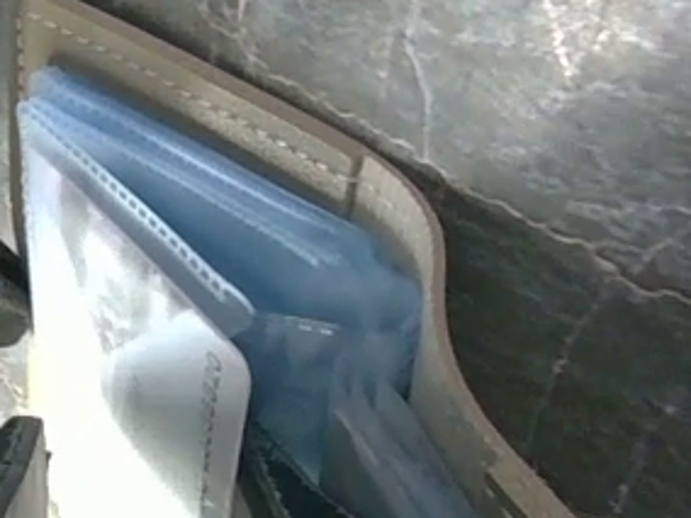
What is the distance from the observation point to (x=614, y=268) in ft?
0.356

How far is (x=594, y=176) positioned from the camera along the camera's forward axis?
10.5 cm

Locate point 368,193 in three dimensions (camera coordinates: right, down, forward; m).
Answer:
(0.002, -0.007, 0.120)

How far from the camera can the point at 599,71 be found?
0.101 metres

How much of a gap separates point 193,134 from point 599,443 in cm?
6.1

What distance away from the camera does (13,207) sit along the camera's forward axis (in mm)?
171

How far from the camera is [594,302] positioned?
0.111 meters

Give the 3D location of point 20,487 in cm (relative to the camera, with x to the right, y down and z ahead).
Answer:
(-3.6, 2.5, 11.1)

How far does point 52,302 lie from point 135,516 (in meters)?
0.034

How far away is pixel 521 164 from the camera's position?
11.0 centimetres

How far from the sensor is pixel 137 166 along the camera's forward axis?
133mm

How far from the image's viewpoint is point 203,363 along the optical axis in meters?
0.118

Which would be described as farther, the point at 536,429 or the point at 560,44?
the point at 536,429

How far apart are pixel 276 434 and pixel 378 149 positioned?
3.4 cm

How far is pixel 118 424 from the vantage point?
0.467ft

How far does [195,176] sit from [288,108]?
0.050 ft

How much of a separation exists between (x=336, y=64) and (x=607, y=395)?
4.5cm

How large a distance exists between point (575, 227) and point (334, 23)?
0.033 m

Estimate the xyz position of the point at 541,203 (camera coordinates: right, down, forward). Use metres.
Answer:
(0.019, -0.005, 0.110)
